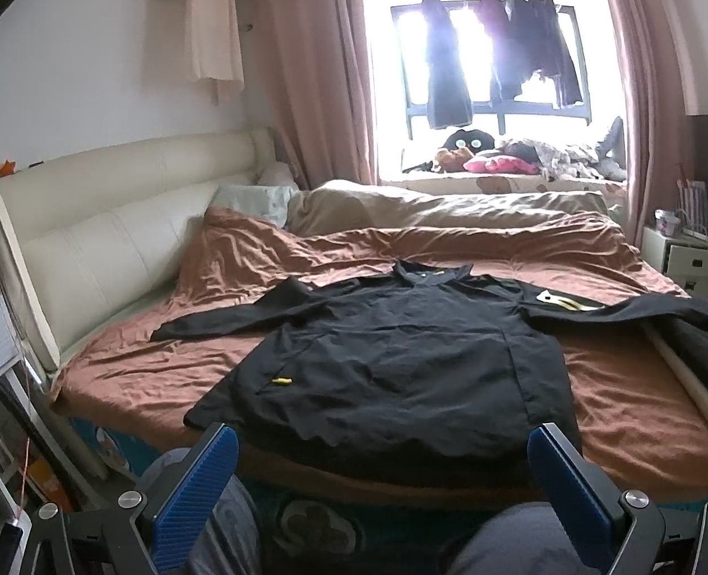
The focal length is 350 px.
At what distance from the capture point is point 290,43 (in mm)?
1730

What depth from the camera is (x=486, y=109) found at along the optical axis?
6.904ft

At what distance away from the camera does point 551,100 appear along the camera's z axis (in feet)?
6.18

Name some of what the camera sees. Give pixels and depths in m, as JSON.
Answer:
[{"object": "rust bedspread", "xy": [634, 397], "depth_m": 0.347}, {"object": "black jacket", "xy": [388, 363], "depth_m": 0.526}]

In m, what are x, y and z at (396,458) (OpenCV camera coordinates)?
(0.045, 0.187, 0.350)

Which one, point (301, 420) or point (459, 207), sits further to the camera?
point (459, 207)

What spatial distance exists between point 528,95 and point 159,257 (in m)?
2.37

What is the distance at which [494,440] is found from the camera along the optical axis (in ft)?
1.11

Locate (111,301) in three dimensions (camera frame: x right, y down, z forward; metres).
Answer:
(-0.808, 0.021, 0.966)

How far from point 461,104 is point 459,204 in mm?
1262

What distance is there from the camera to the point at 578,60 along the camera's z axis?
169.7 cm

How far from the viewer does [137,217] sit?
1156mm

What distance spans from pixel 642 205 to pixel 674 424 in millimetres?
1704

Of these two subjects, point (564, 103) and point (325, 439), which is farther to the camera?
point (564, 103)

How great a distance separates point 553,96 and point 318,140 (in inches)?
62.92

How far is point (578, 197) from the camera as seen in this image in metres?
1.11

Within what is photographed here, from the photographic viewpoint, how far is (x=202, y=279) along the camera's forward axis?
1.11m

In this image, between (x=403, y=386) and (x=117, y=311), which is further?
(x=117, y=311)
